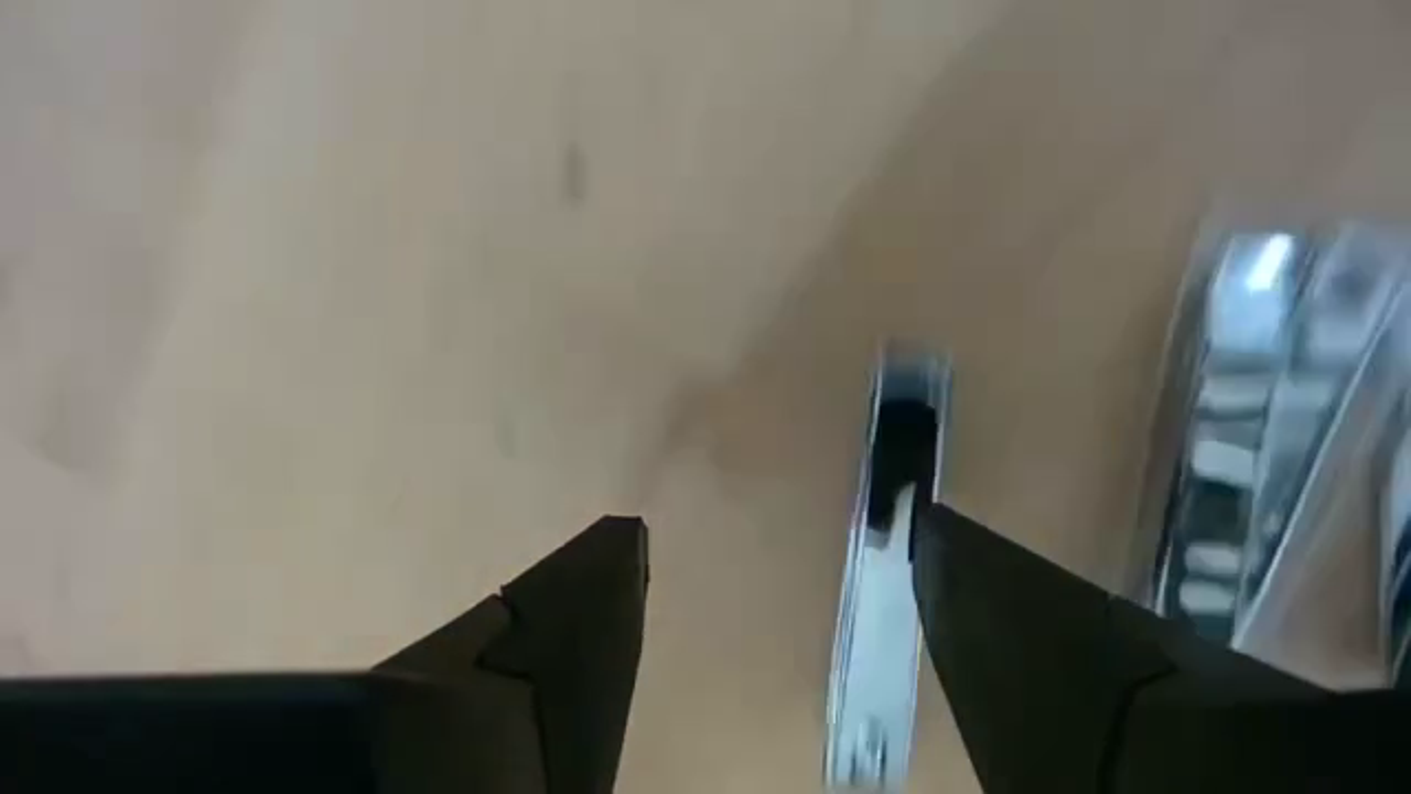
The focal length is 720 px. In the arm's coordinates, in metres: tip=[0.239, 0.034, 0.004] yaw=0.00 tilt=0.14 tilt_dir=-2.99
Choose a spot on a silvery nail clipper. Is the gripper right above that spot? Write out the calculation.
Silvery nail clipper: at (885, 578)
Going straight down, the gripper lands at: (782, 478)
Offset right in the picture ≈ 0.019 m
Offset up in the picture ≈ -0.018 m
Picture right, in the arm's axes = (cos(yaw), sin(yaw)) = (cos(0.00), sin(0.00)) = (1.000, 0.000)
Picture up, in the arm's axes = (-sin(yaw), cos(yaw)) = (0.000, 1.000)
Move = offset right * picture right + offset up * picture up = 0.019 * (1.000, 0.000) + (-0.018) * (0.000, 1.000) = (0.019, -0.018) m
New position = tip + move = (0.239, 0.034) + (0.019, -0.018) = (0.258, 0.016) m
Distance to move = sqrt(0.019^2 + (-0.018)^2) = 0.026 m
Lined up (within 0.02 m)? 0.026 >= 0.02, so no
